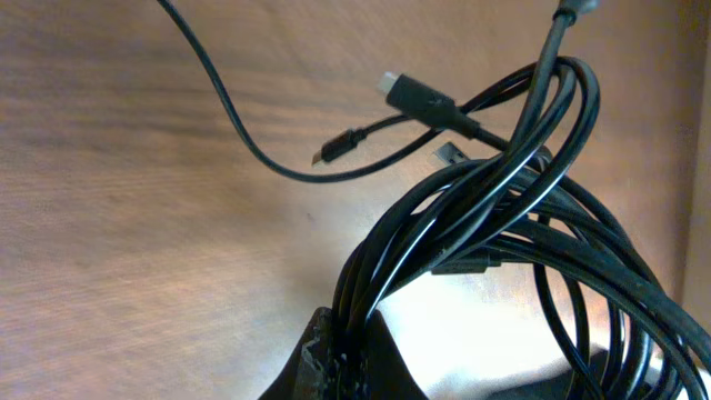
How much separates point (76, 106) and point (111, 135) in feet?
0.060

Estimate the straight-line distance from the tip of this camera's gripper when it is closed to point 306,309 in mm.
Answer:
154

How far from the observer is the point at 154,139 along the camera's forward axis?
7.24 inches

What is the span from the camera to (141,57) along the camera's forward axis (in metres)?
0.177

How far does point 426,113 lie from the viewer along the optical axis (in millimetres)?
128

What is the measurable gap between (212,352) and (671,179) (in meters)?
0.722

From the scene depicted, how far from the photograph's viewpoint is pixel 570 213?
102 millimetres

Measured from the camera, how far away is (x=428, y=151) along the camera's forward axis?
286 millimetres

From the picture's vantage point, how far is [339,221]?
0.814 ft

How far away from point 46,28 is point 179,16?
5.6cm

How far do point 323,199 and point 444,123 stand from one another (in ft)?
0.412

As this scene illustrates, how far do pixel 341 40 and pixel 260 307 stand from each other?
179 millimetres

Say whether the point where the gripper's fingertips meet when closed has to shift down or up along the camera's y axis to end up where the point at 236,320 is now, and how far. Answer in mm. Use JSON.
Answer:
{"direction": "down", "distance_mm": 38}

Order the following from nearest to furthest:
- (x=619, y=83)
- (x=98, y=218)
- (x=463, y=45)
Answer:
(x=98, y=218)
(x=463, y=45)
(x=619, y=83)

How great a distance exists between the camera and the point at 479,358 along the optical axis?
1.149 feet

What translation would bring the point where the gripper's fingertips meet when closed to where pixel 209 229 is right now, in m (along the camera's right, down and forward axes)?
(-0.082, -0.018, 0.107)

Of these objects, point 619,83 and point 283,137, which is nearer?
point 283,137

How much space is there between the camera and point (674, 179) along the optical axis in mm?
596

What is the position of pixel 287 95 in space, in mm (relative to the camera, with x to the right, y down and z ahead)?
(-42, -64, 220)

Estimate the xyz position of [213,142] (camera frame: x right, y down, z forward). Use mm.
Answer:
(-79, -32, 200)

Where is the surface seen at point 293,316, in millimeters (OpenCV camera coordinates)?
(-41, 76, 236)

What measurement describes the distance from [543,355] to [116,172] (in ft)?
1.498

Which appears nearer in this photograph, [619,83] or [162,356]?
[162,356]

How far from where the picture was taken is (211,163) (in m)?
0.200

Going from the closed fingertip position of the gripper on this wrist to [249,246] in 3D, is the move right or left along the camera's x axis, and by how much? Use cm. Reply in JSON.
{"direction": "left", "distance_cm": 6.3}

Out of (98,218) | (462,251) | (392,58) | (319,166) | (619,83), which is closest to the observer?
(462,251)

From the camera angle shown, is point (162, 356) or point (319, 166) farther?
point (319, 166)
